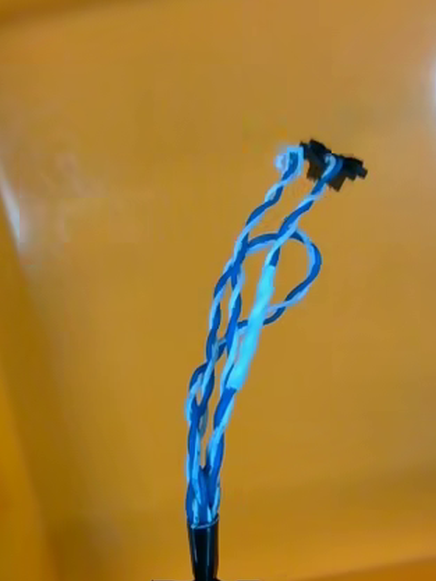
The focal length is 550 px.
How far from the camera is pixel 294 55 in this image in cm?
22.8

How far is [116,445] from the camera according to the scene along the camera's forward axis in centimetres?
24.5

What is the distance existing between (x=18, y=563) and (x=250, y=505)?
104mm

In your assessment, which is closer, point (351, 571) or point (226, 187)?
point (226, 187)

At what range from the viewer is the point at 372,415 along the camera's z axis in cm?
24.6

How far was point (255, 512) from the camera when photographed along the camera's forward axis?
0.250 metres

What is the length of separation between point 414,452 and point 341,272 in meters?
0.091

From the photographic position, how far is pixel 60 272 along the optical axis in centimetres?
23.6

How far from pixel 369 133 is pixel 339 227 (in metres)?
0.040

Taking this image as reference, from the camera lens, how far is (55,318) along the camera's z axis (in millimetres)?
238

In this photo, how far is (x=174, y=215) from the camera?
0.235m

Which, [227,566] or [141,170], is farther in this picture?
[227,566]

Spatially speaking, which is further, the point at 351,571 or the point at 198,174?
the point at 351,571

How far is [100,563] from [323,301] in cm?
16.2

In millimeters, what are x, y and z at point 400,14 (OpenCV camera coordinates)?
(73, -110, 228)

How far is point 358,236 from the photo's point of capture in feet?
0.779

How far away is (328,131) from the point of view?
23.2cm

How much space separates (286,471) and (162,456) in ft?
0.188

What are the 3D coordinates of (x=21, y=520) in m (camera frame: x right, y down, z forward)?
(-0.086, 0.101, 0.231)

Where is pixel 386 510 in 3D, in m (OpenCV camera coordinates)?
(0.079, 0.104, 0.252)

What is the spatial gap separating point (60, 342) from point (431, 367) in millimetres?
165
